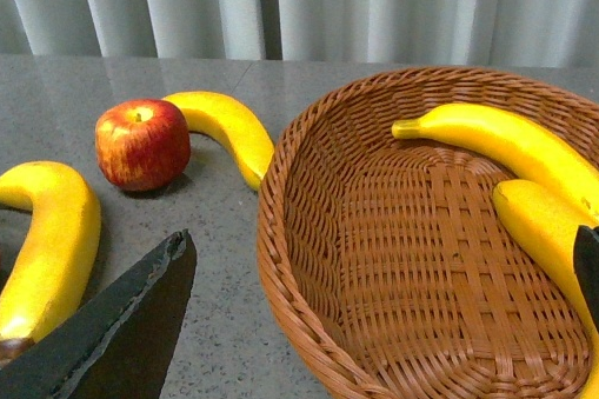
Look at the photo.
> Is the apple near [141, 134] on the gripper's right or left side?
For alignment with the apple near [141, 134], the direction of travel is left.
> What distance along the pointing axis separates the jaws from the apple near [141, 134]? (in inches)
To be level with the apple near [141, 134], the gripper must still advance 9.0 inches.
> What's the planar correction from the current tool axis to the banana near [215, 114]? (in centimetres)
The in-plane displacement from the gripper axis to the banana near [215, 114] amounts to 11.4 centimetres left and 12.5 centimetres down.
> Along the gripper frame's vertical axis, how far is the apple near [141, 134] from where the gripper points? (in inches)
The TCP, moving up or down in the gripper's frame to center on the apple near [141, 134], needs to go 4.2 inches down.
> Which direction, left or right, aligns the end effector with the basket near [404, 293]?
The basket near [404, 293] lies to the gripper's right.
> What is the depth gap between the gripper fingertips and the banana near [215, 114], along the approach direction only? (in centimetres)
Projected onto the approach axis, the distance from the fingertips to the banana near [215, 114] comes to 29.8 centimetres.
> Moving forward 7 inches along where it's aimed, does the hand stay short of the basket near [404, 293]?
no
